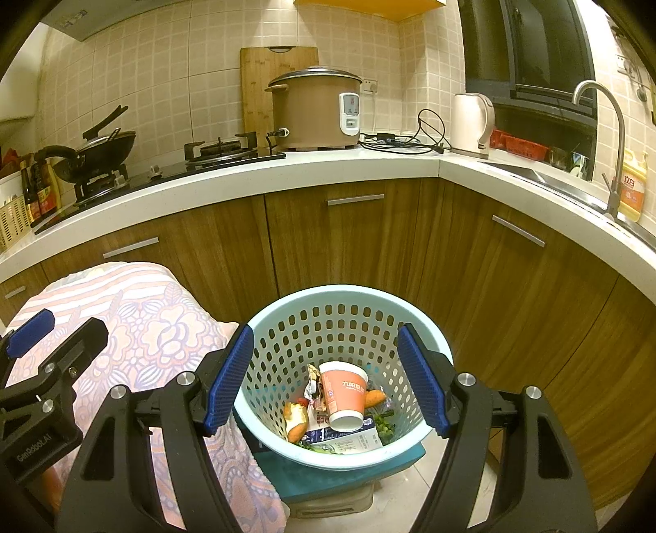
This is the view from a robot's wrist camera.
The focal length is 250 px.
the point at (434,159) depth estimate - 552 mm
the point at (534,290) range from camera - 392 mm
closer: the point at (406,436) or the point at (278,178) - the point at (406,436)
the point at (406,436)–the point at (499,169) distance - 594 mm
